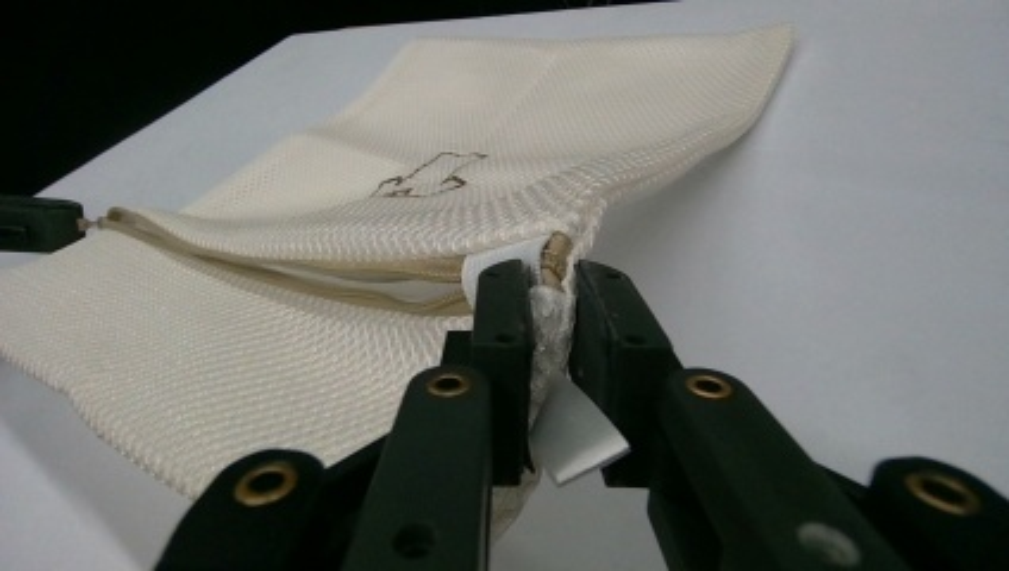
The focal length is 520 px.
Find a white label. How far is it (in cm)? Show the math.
Pixel: (577, 438)
Edge pixels: (537, 463), (601, 410)
Apparent span = √((601 − 537)² + (463 − 410)²) = 83 px
Real span ≈ 1.3 cm
Distance from the camera = focal length × real span ÷ apparent span = 520 × 1.3 ÷ 83 = 8.1 cm
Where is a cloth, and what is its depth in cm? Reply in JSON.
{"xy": [239, 346], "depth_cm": 19.1}
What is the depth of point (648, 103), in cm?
29.1
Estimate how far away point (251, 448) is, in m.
0.152
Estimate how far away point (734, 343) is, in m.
0.175
